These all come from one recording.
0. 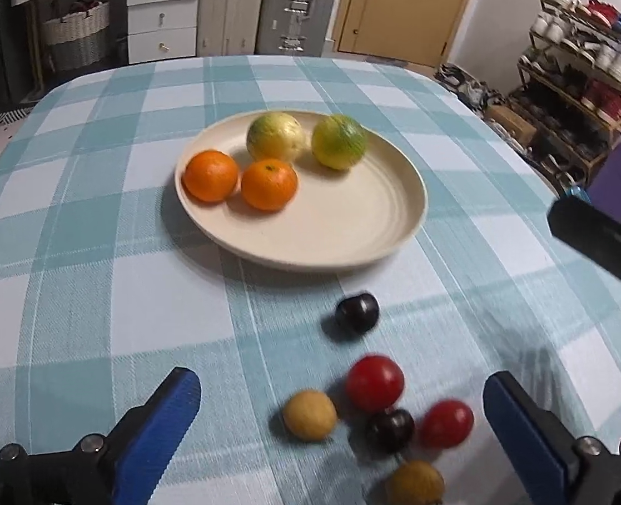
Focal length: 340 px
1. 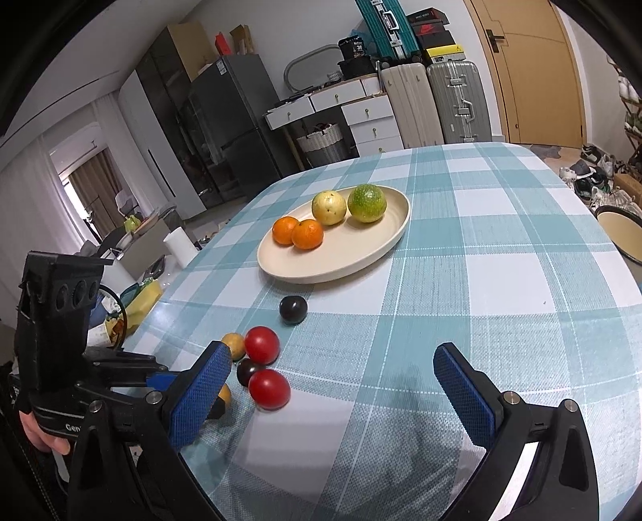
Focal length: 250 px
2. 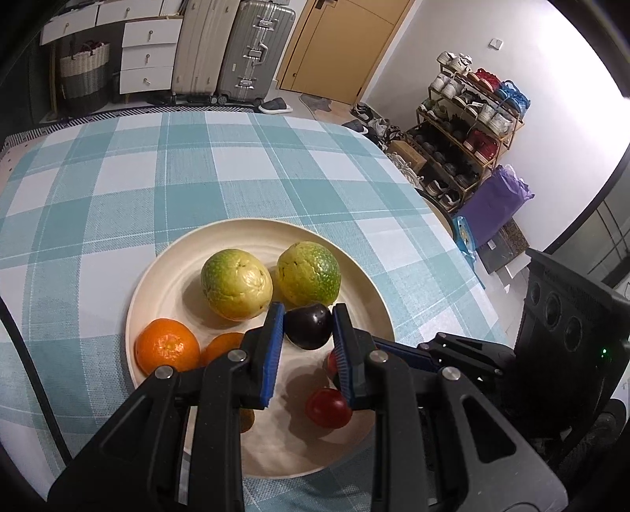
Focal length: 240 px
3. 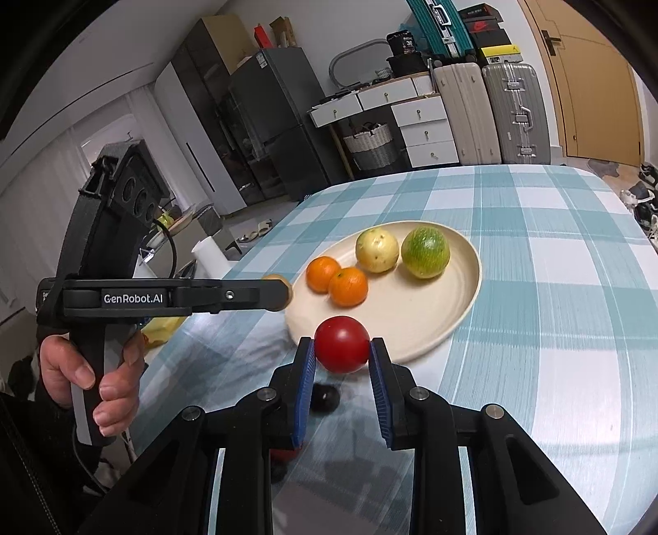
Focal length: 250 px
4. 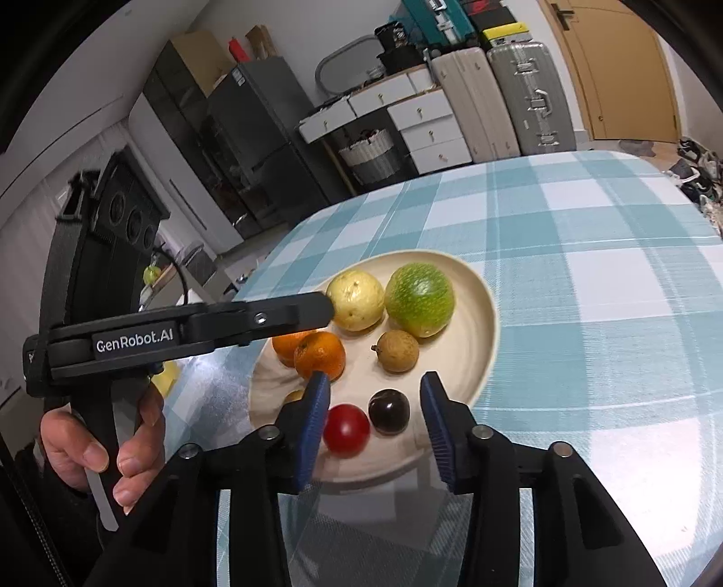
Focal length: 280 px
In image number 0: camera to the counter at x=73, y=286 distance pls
About 19.1 centimeters.

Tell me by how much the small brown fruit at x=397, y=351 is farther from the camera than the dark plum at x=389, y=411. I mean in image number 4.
I'd say 2.5 centimeters.

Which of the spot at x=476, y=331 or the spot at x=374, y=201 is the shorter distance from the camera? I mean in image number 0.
That would be the spot at x=476, y=331.

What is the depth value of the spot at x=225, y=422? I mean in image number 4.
23.5 centimeters, roughly.

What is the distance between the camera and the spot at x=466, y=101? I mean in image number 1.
107.0 centimeters from the camera.

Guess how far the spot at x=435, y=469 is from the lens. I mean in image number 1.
Around 9.8 centimeters.

